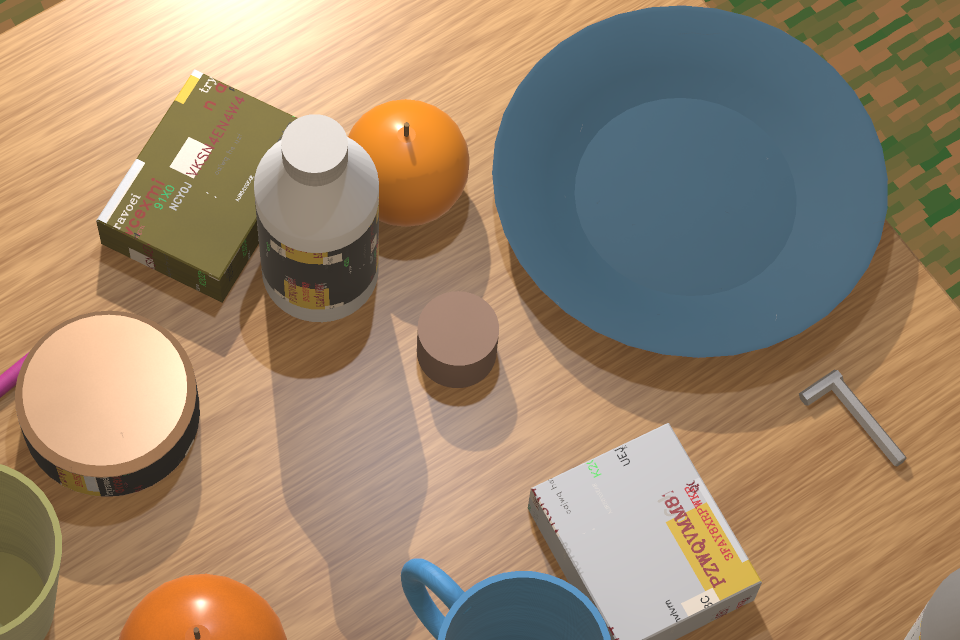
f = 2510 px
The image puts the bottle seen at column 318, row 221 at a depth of 1.15 m.
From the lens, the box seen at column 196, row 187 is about 1.23 m away.
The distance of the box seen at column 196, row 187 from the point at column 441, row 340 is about 0.15 m.
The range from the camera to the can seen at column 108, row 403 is 1.17 m.
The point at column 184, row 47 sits 1.30 m from the camera.
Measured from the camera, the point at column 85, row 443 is 1.17 m away.
